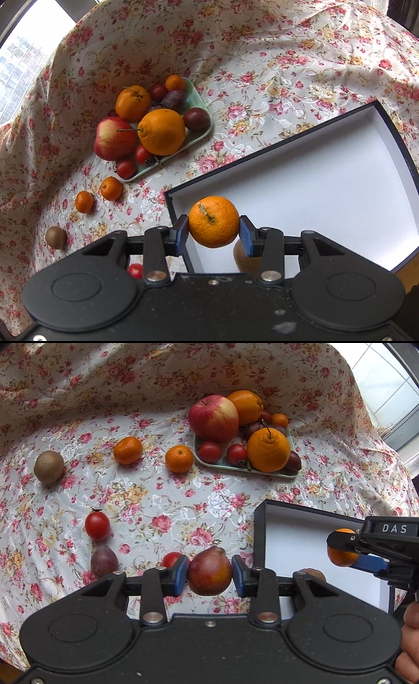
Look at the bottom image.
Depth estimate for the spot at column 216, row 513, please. about 26.6 cm
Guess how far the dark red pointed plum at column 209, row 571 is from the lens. about 11.8 cm
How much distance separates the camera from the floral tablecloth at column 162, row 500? about 25.8 cm
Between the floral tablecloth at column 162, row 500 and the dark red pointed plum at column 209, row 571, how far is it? about 16.3 cm
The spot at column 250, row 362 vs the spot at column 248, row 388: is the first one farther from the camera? nope
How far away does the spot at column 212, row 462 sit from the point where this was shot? about 28.1 cm
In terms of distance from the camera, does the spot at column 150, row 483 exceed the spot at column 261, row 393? nope
